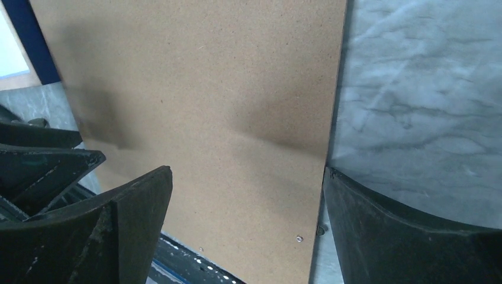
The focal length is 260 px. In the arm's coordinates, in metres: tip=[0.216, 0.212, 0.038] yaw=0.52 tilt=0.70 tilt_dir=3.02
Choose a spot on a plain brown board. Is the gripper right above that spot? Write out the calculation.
Plain brown board: pixel (199, 78)
Where the gripper would land: (269, 154)
Gap right in the image: about -0.054 m
Gap up in the image: about 0.042 m
Image right, in the arm's axes = (cos(yaw), sin(yaw)) = (cos(0.52), sin(0.52)) = (0.868, 0.497)
Image up, in the arm's axes = (-sin(yaw), cos(yaw)) = (-0.497, 0.868)
Move = gap right * image right + gap up * image up = -0.054 * (0.868, 0.497) + 0.042 * (-0.497, 0.868) = (-0.068, 0.010) m
Target = tip + move = (0.216, 0.212) + (-0.068, 0.010) = (0.148, 0.222) m
Distance to move = sqrt((-0.068)^2 + 0.010^2) = 0.069 m
Lined up (within 0.02 m)? 0.069 >= 0.02, so no
